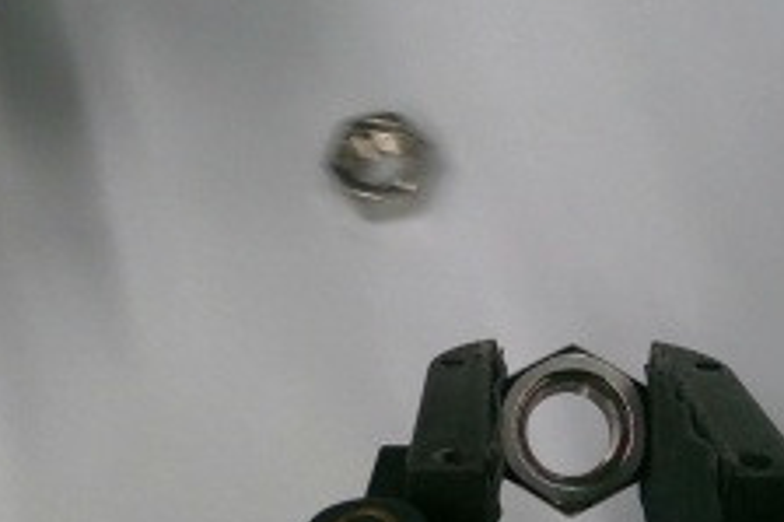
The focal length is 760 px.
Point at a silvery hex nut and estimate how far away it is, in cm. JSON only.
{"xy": [379, 148], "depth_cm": 17.9}
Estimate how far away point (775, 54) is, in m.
0.184
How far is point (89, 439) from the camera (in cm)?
17.4
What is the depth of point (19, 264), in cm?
18.8
